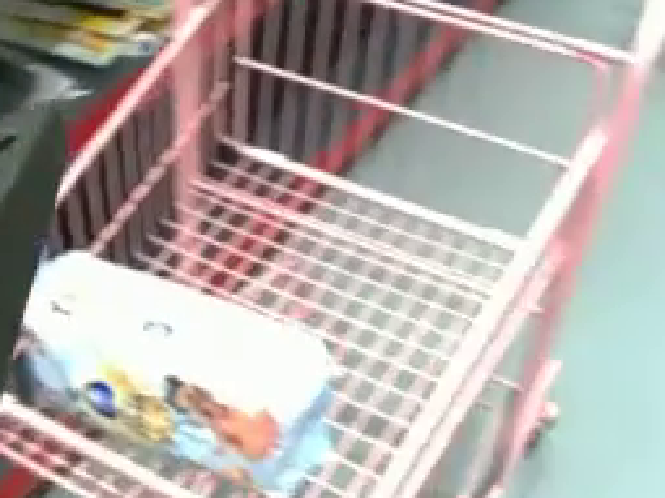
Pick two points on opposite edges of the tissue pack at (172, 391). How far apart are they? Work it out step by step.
Physical span ≈ 11.2 cm
Edges: (153, 444), (209, 295)
Apparent span = √((209 - 153)² + (444 - 295)²) = 159 px
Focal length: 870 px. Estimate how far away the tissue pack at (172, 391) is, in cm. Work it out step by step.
Depth = focal length · physical span / apparent span = 870 · 11.2 / 159 = 61.3 cm
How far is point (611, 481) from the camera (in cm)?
124.0
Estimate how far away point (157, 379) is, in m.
0.579
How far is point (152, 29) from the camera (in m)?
1.149
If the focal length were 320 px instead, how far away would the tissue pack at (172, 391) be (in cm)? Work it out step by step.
Depth = focal length · physical span / apparent span = 320 · 11.2 / 159 = 22.5 cm
